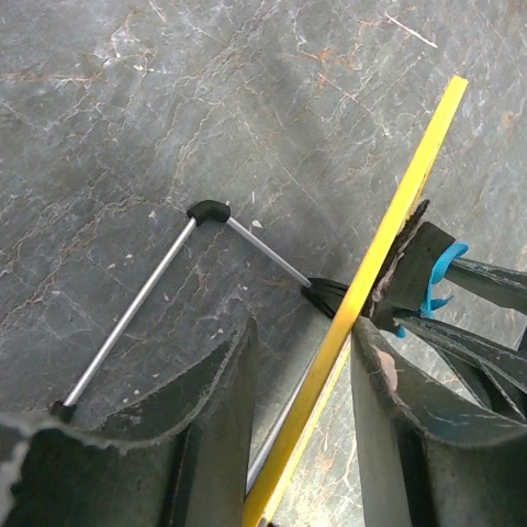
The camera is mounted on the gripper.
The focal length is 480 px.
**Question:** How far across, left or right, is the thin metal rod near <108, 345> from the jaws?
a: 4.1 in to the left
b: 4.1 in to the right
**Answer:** a

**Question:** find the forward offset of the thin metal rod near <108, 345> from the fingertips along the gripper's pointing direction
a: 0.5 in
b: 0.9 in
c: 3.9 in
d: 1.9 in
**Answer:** d

